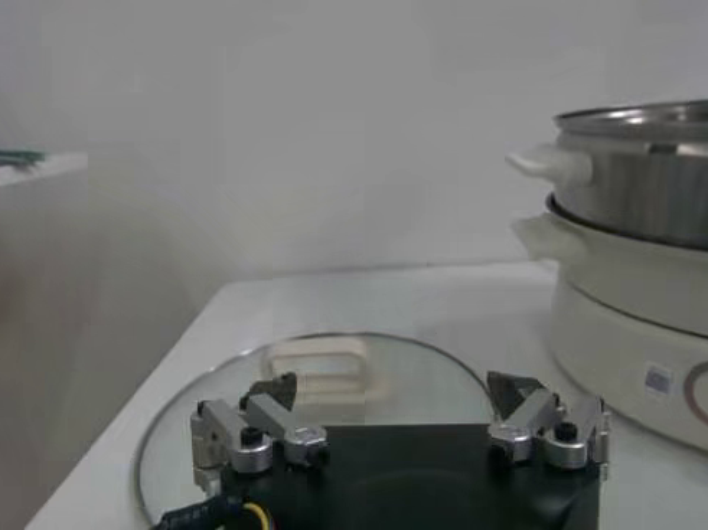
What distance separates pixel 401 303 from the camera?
1.949 feet

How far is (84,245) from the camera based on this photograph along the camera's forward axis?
0.716 m

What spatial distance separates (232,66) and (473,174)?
35.5cm

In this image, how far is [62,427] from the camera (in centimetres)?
83.2

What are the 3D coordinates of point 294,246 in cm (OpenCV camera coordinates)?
(-8.7, -2.7, 70.7)

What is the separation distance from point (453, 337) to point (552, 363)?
104mm

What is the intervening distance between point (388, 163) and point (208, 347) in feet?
1.117

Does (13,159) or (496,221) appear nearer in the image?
(13,159)

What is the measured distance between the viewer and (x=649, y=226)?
11.44 inches

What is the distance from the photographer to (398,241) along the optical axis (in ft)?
2.292

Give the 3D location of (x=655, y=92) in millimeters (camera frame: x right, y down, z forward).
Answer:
(402, -229, 615)

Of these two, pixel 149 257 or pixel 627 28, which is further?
pixel 149 257

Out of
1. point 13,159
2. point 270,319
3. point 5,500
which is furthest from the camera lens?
point 5,500

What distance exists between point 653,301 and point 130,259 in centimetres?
68.0

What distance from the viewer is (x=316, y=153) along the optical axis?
66.0cm

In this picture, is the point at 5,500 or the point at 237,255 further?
the point at 5,500

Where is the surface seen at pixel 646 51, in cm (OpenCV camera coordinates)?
(37.9, -27.7, 59.8)

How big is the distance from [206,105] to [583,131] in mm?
494

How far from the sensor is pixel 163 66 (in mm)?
629

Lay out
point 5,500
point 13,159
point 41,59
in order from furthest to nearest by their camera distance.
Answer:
point 5,500 → point 41,59 → point 13,159

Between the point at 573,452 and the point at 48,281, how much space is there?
2.626 feet

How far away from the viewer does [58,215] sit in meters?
0.702

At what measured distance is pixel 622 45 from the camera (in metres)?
0.597
